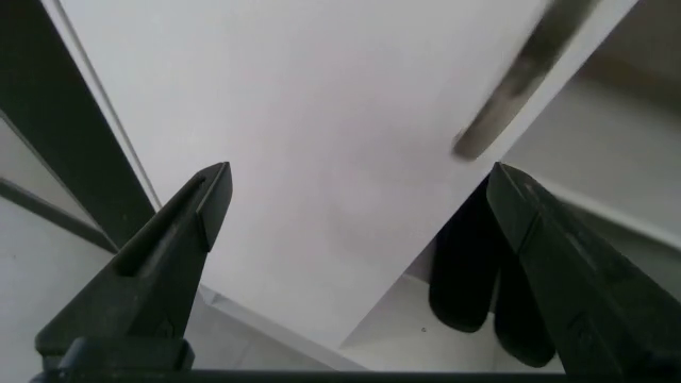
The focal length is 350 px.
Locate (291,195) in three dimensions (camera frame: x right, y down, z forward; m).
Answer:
(-0.039, 0.003, 0.288)

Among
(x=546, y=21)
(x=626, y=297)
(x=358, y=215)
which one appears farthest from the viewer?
(x=358, y=215)

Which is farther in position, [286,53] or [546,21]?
[286,53]

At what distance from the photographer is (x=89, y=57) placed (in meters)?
0.26

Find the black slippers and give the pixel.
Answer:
[468,271]

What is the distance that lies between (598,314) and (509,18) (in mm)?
118

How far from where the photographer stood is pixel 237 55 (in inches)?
8.12

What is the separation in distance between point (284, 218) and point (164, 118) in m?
0.13

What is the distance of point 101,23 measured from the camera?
9.03 inches

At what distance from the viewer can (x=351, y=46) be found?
0.17 metres

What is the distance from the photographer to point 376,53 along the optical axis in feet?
0.57

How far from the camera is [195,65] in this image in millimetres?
226

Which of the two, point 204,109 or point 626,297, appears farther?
point 204,109

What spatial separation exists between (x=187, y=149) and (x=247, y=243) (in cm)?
13.2

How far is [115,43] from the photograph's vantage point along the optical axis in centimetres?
23.8

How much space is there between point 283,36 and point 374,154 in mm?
87

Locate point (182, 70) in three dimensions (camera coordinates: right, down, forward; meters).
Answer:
(-0.105, -0.081, 0.233)

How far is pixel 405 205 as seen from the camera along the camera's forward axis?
0.814 feet
